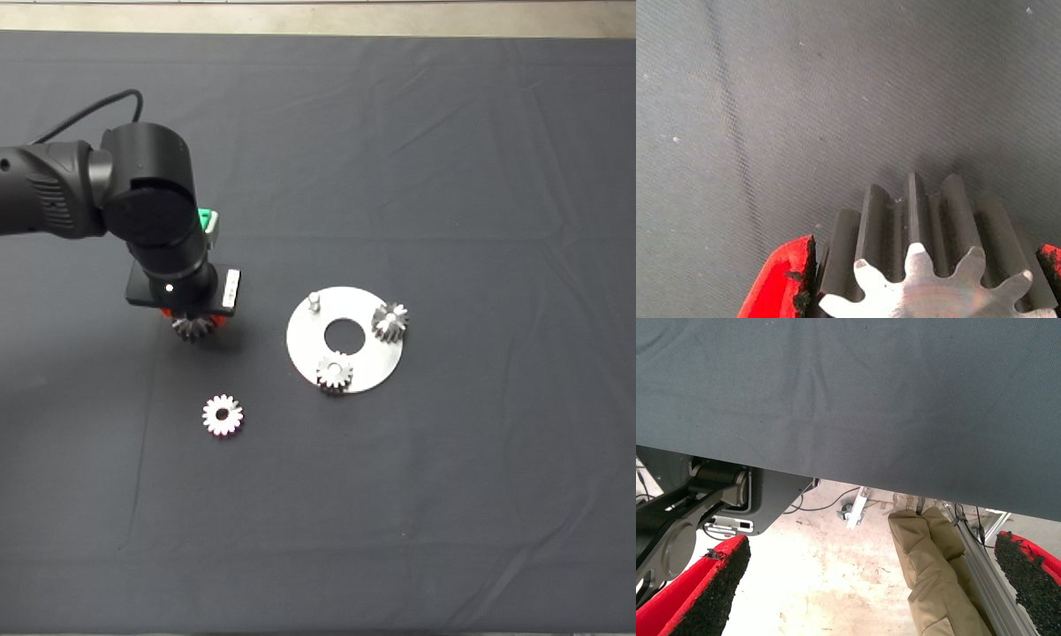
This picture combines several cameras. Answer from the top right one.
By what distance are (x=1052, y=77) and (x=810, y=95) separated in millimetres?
61

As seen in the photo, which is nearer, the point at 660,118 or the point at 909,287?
the point at 909,287

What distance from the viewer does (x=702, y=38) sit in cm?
11.0

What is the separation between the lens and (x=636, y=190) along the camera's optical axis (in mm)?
130

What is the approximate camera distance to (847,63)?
0.107 metres

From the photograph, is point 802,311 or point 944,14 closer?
point 802,311

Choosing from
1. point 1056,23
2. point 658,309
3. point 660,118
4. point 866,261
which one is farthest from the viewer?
point 658,309

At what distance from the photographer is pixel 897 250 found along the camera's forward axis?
0.259ft

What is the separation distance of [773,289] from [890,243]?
0.023 meters

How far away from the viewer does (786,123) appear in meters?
0.115

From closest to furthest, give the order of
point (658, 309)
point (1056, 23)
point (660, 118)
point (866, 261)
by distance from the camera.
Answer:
point (866, 261)
point (1056, 23)
point (660, 118)
point (658, 309)

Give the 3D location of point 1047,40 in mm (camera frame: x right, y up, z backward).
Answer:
(48, 28, -98)

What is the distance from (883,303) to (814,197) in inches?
2.11

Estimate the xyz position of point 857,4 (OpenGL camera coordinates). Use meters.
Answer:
(0.002, 0.037, -0.102)

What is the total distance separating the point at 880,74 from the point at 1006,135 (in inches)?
1.43

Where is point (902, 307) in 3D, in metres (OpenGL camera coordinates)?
(0.009, -0.026, -0.073)

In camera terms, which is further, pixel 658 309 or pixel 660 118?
pixel 658 309

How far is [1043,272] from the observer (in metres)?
0.078

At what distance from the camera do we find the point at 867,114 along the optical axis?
11.1cm

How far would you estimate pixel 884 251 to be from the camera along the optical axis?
78 millimetres

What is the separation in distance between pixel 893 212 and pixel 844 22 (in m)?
0.048

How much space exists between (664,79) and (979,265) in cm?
9.2

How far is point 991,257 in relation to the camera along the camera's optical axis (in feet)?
0.252
